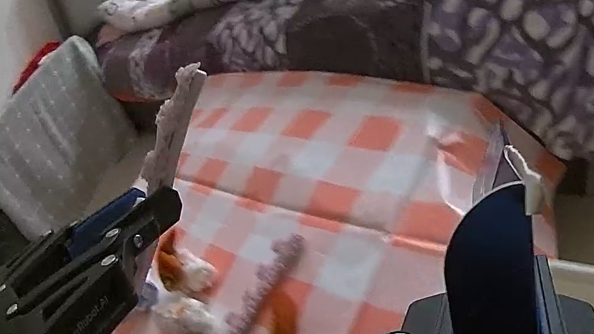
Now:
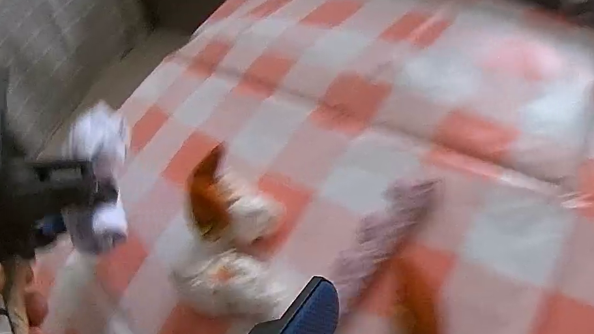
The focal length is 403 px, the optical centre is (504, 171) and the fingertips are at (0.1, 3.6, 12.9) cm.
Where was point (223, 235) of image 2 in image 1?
[181, 287]
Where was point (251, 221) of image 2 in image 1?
[197, 276]
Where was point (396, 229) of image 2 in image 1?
[275, 272]
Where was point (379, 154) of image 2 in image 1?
[273, 223]
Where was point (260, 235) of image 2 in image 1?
[205, 286]
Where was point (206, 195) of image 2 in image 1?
[167, 261]
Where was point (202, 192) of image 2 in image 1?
[164, 259]
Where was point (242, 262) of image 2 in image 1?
[191, 302]
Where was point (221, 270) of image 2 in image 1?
[179, 308]
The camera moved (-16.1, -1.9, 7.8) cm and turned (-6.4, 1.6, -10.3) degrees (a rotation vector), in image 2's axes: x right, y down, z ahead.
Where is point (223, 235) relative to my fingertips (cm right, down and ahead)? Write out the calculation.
Same point in image 1: (181, 287)
Lens distortion: too large to triangulate
Depth ≈ 20.4 cm
Right of the camera ≈ -17.4 cm
Down from the camera ≈ 4.0 cm
From the fingertips = (right, down, depth) − fingertips = (-17.4, 4.0, 20.4) − (0.1, 3.6, 12.9) = (-17.5, 0.4, 7.5) cm
Between the fingers? no
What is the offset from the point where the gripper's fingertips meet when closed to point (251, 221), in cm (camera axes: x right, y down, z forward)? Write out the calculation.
Same point in image 1: (197, 276)
Lens distortion: too large to triangulate
Depth ≈ 22.0 cm
Right of the camera ≈ -16.2 cm
Down from the camera ≈ 3.2 cm
From the fingertips = (right, down, depth) − fingertips = (-16.2, 3.2, 22.0) − (0.1, 3.6, 12.9) = (-16.3, -0.4, 9.1) cm
Between the fingers? no
